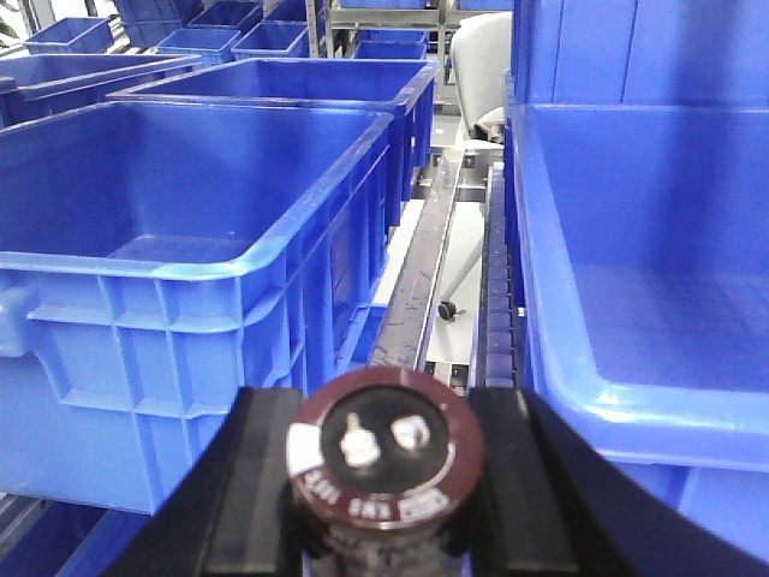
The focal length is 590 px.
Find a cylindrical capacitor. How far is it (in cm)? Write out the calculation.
Pixel: (386, 445)
Edge pixels: (288, 471), (481, 471)
Size in pixels = 481 − 288 = 193 px
Real size ≈ 2.7 cm
Depth = focal length × real size / size in pixels = 590 × 2.7 / 193 = 8.3 cm
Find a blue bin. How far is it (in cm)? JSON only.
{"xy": [194, 247], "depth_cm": 66.9}
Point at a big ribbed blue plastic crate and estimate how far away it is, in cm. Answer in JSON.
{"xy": [319, 83], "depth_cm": 103.3}
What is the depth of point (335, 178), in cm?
37.0
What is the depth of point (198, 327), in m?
0.259
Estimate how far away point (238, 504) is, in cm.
8.1
